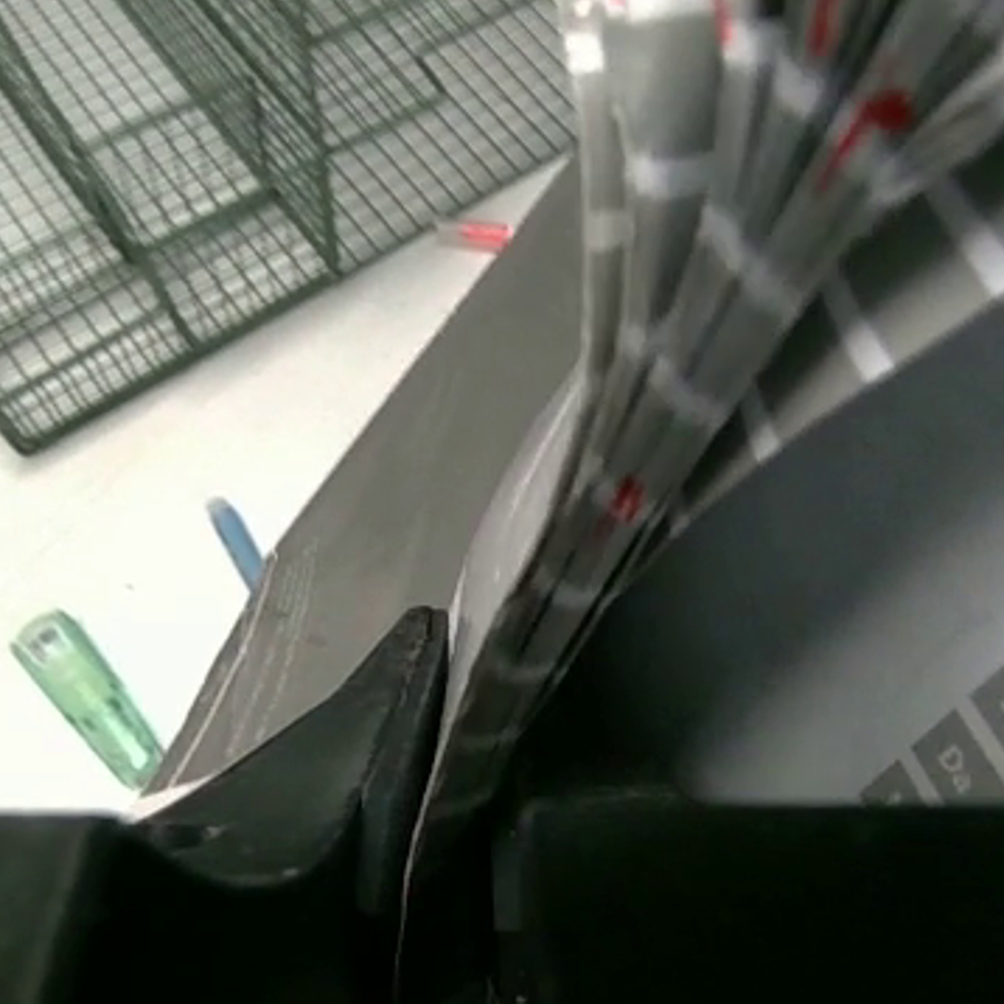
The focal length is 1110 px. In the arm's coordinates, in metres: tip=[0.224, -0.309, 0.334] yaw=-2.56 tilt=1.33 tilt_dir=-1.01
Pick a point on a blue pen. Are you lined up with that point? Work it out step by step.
Blue pen: at (228, 520)
Spot straight below the gripper: (439, 901)
Gap right in the image ≈ -0.101 m
Gap up in the image ≈ 0.162 m
Image right, in the arm's axes = (cos(yaw), sin(yaw)) = (cos(-2.56), sin(-2.56)) = (-0.836, -0.549)
Image up, in the arm's axes = (-sin(yaw), cos(yaw)) = (0.549, -0.836)
Move = gap right · image right + gap up · image up = -0.101 · (-0.836, -0.549) + 0.162 · (0.549, -0.836) = (0.173, -0.080) m
New position = tip + move = (0.224, -0.309) + (0.173, -0.080) = (0.397, -0.389) m
Length of the move = √(0.173² + (-0.080)²) = 0.191 m
Lined up (within 0.02 m)? 0.191 ≥ 0.02, so no
